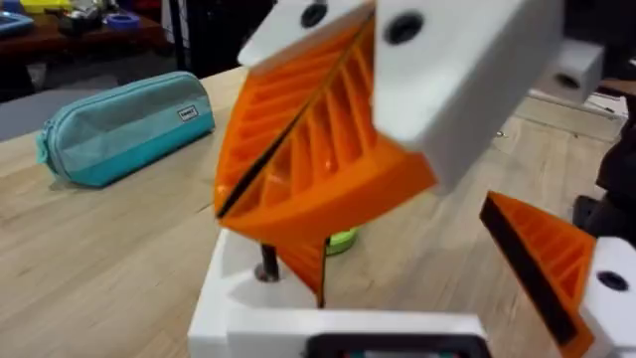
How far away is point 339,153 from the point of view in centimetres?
11.7

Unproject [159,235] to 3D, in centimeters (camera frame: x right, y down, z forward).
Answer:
(-17.0, 5.7, 39.6)

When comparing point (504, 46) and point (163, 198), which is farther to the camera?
point (163, 198)

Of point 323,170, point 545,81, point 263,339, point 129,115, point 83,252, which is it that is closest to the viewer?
point 263,339

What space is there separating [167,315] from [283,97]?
255 millimetres

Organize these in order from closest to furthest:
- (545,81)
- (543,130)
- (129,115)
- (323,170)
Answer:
1. (323,170)
2. (545,81)
3. (129,115)
4. (543,130)

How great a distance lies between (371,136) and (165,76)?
18.71 inches

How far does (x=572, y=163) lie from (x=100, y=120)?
71.6 cm

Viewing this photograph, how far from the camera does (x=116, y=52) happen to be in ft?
5.531

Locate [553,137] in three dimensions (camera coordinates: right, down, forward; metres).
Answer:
(0.456, -0.086, 0.693)

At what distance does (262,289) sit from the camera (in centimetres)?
11.7

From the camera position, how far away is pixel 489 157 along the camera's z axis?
0.605m

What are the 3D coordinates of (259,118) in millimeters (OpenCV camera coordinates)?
(-24, -28, 156)

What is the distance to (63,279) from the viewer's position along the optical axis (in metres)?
0.339

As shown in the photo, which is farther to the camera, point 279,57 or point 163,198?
point 163,198

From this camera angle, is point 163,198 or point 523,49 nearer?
point 523,49

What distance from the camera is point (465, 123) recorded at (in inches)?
4.21

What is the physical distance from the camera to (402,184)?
0.370 feet

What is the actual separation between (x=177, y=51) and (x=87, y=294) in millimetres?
1815

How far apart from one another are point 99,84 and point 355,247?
1.620 meters

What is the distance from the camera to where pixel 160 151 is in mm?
506

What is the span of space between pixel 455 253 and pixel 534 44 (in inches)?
13.25

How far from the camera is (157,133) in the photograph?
0.496 meters
